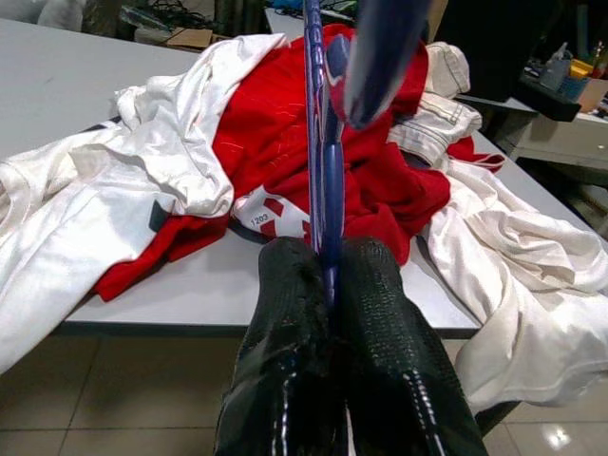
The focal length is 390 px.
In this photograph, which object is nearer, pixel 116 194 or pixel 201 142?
pixel 116 194

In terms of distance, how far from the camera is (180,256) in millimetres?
324

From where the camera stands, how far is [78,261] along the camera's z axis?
271 millimetres

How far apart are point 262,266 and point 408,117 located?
425 millimetres

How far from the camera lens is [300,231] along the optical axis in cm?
32.7

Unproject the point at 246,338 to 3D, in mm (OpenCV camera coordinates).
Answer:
(-10, 20, 68)

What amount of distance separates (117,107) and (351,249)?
522mm

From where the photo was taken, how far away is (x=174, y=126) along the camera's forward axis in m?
0.381

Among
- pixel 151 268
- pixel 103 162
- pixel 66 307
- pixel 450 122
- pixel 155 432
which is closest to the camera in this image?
pixel 66 307

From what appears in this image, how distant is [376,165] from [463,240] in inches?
4.57

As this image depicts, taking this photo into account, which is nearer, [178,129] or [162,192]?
[162,192]

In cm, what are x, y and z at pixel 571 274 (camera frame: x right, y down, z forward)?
(26.7, 4.7, 37.7)

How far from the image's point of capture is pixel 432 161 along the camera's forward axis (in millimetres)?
445

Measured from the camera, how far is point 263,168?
351 mm

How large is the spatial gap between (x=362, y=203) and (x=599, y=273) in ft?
0.875

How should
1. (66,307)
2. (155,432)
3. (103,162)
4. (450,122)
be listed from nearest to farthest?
(66,307) < (103,162) < (450,122) < (155,432)

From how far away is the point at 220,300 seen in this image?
0.299 meters

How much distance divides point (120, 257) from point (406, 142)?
33.4 cm

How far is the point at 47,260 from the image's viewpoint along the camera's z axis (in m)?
0.268

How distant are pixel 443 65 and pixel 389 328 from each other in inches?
20.80

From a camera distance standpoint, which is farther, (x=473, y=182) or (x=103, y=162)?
(x=473, y=182)

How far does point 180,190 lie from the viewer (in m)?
0.295

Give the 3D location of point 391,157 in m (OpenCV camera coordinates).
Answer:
(0.092, -0.070, 0.391)
